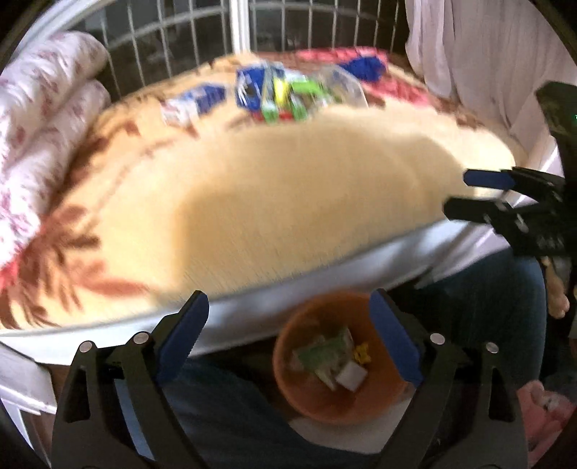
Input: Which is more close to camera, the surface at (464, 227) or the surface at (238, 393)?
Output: the surface at (238, 393)
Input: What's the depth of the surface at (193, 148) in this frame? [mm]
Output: 214 mm
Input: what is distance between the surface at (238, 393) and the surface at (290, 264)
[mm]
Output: 189 mm
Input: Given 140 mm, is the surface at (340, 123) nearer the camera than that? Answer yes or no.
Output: no
